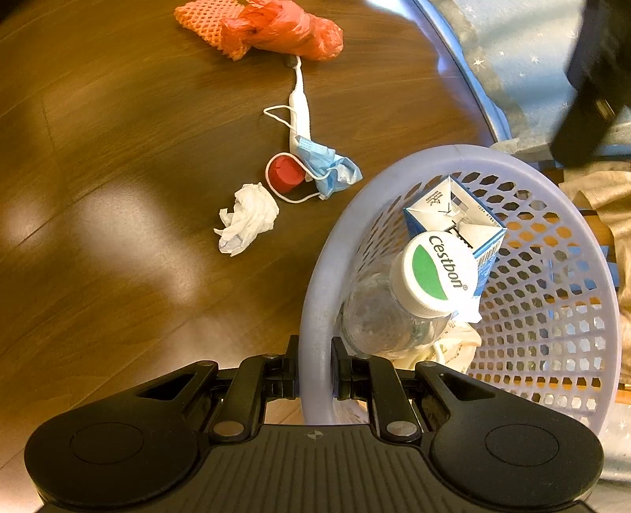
Is it false that the green-and-white cap at x=434, y=273 sits right of the photo's centre?
=> no
With pixel rows counted downward from the top edge, which has the smaller row number, the red cap at x=286, y=173 or the green-and-white cap at x=434, y=273?
=> the red cap
If the green-and-white cap at x=434, y=273 rolls and bumps the red cap at x=286, y=173, does the red cap at x=286, y=173 get pushed right or left as the camera sees it?
=> left
